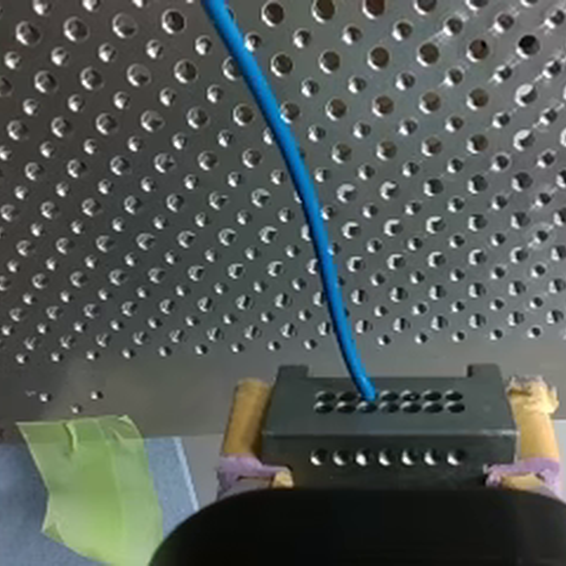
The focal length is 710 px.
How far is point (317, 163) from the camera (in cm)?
31.7
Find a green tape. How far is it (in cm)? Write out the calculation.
Location: (90, 453)
Edge pixels: (48, 501), (152, 477)
Span in the image = √((152 - 48)² + (501 - 477)²) = 107 px
Actual span ≈ 7.1 cm
Distance = focal length · actual span / span in the image = 710 · 7.1 / 107 = 47.1 cm
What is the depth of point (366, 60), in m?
0.29
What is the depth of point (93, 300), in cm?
36.5
